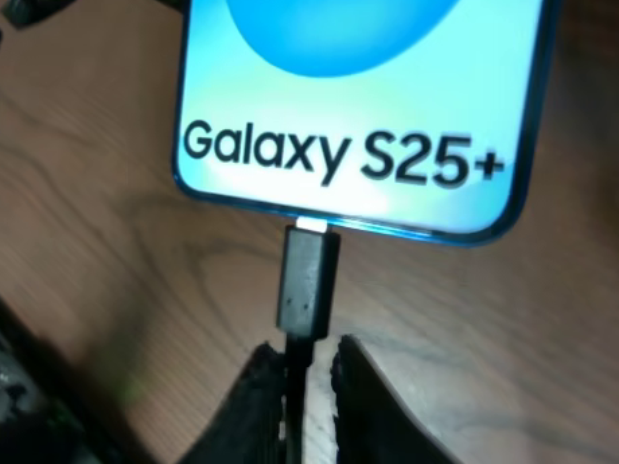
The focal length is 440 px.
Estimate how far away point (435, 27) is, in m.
0.071
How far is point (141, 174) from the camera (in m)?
0.387
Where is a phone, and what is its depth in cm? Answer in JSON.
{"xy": [365, 81], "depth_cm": 7.6}
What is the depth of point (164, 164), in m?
0.375
